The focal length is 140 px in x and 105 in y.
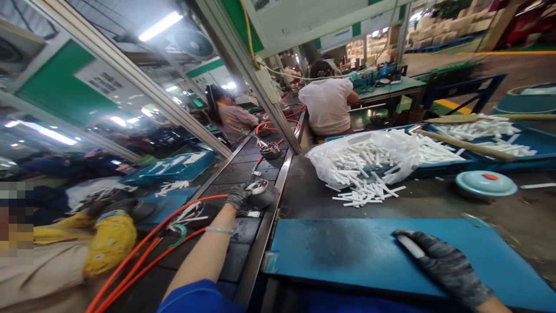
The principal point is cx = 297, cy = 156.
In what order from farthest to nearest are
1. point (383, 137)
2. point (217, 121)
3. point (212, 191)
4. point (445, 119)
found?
1. point (217, 121)
2. point (212, 191)
3. point (445, 119)
4. point (383, 137)

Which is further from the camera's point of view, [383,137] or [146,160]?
[146,160]

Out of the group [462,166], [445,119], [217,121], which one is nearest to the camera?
[462,166]

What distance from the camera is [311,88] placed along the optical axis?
3.378ft

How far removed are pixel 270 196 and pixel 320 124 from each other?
0.923 meters

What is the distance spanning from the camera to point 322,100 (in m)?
1.041

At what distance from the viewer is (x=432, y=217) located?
34.6 centimetres

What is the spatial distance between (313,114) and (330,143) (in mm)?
869

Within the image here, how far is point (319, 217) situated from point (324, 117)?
0.970m

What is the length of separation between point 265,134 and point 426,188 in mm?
1109

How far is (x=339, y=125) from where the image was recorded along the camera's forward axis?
119.2 centimetres

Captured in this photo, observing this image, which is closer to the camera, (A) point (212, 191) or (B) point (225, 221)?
(B) point (225, 221)

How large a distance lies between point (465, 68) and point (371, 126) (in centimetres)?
76.8

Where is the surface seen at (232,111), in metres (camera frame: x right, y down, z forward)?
(-0.604, -0.557, 1.266)

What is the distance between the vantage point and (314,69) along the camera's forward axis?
104.0cm

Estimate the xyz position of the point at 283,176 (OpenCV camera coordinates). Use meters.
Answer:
(-0.065, 0.117, 0.633)

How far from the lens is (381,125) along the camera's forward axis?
1499 millimetres

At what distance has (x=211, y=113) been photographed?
1.366 meters

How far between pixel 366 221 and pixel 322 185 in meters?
0.194

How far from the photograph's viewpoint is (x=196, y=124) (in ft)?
2.624

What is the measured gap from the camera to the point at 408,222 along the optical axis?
35.0cm

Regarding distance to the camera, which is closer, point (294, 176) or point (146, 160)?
point (294, 176)

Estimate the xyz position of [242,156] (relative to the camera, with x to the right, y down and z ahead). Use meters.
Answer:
(-0.392, -0.005, 0.963)
